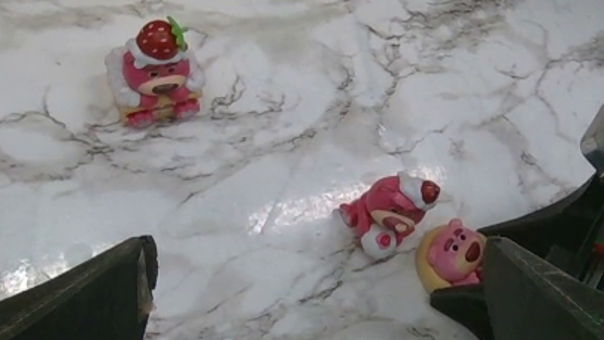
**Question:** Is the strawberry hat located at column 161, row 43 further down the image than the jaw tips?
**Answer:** No.

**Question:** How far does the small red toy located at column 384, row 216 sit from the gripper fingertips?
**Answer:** Roughly 20 centimeters.

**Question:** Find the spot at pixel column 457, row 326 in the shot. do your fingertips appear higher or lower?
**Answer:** The fingertips are higher in the shot.

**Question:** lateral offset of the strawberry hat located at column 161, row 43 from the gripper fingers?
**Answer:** Estimate: 9 centimeters to the left.

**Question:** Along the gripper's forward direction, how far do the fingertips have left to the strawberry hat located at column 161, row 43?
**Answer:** Roughly 17 centimeters.

